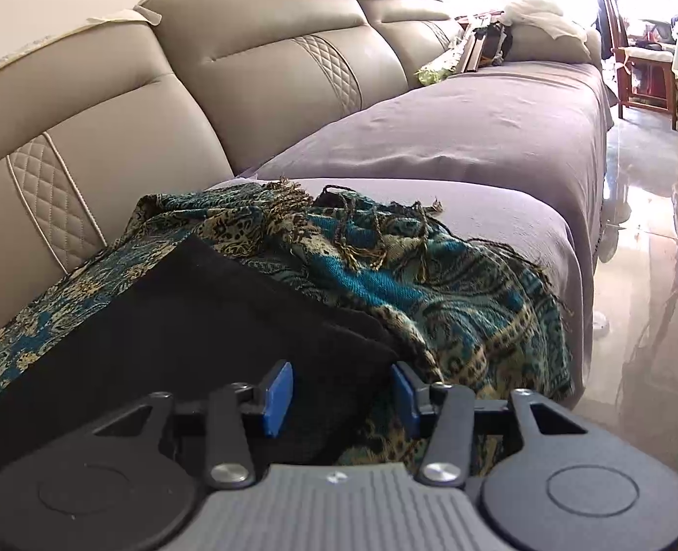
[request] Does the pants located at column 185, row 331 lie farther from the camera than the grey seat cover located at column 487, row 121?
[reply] No
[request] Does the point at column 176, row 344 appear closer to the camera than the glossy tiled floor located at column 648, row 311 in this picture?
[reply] Yes
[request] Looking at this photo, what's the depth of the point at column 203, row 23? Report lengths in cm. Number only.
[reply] 59.8
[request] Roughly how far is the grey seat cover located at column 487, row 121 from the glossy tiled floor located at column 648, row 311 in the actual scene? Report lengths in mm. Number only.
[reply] 908
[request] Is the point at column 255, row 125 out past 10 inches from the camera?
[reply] Yes
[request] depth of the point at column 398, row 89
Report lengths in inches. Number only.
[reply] 36.6
